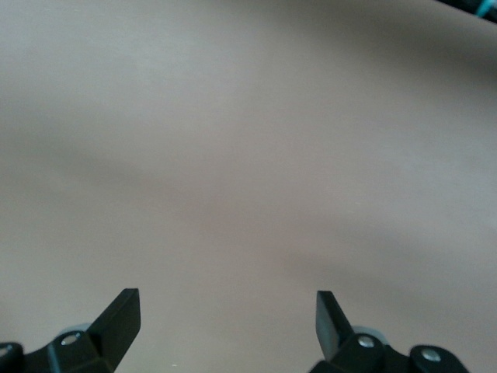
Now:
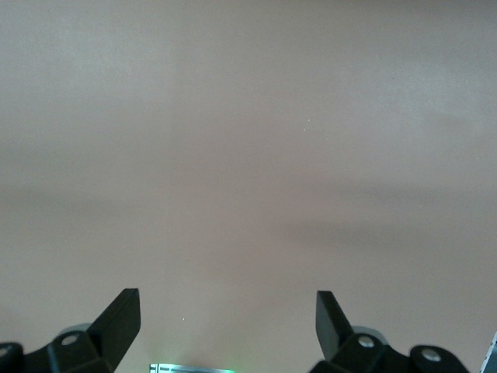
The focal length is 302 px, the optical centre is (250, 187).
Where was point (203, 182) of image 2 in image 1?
[236, 235]
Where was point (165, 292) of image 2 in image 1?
[165, 333]
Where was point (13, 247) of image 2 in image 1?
[33, 246]
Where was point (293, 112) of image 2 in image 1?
[346, 191]
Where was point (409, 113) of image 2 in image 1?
[467, 223]
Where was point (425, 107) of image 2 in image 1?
[486, 222]
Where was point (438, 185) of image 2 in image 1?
[481, 305]
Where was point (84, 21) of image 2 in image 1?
[166, 55]
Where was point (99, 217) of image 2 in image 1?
[123, 240]
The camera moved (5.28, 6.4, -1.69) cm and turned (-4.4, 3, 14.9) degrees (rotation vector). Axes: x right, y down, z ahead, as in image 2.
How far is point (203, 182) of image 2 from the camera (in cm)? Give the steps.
Match in image 1: (236, 235)
Lens distortion: small
Without the rotation = (236, 235) rotated by (4.4, -3, -14.9) degrees = (230, 216)
Parallax in y = 216 - 182 = 34 px
Pixels from centre = 216 - 187 = 29 px
Depth = (focal length * move down - pixels from centre * move ahead) / parallax = (302 * 6.4 - 29 * (-1.69)) / 34 = (1932.8 - (-49.01)) / 34 = 1981.81 / 34 = 58.3 cm
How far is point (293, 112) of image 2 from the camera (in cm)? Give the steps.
Match in image 1: (346, 191)
Lens distortion: small
Without the rotation = (346, 191) rotated by (4.4, -3, -14.9) degrees = (324, 146)
Parallax in y = 146 - 112 = 34 px
Pixels from centre = 146 - 187 = -41 px
Depth = (focal length * move down - pixels from centre * move ahead) / parallax = (302 * 6.4 - (-41) * (-1.69)) / 34 = (1932.8 - 69.29) / 34 = 1863.51 / 34 = 54.8 cm
